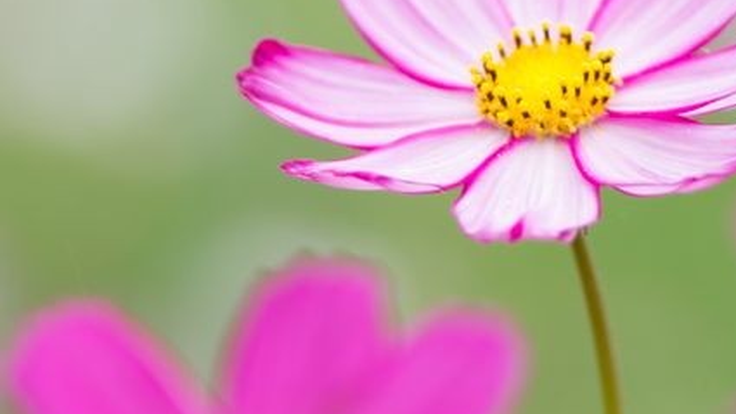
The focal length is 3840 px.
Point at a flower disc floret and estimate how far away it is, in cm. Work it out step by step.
Pixel: (546, 84)
Opposite edges: (475, 90), (612, 75)
Apparent size = √((612 - 475)² + (90 - 75)²) = 138 px
Real size ≈ 1.6 cm
Distance from the camera = focal length × real size / apparent size = 3840 × 1.6 / 138 = 44.5 cm
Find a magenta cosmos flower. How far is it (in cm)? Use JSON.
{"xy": [541, 52], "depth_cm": 45.3}
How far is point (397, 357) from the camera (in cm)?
51.4
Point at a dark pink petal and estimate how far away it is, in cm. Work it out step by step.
Pixel: (347, 96)
Opposite edges: (239, 77), (478, 118)
Apparent size = √((478 - 239)² + (118 - 77)²) = 242 px
Real size ≈ 2.8 cm
Distance from the camera = focal length × real size / apparent size = 3840 × 2.8 / 242 = 44.4 cm
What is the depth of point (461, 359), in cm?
50.3
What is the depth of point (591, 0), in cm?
46.2
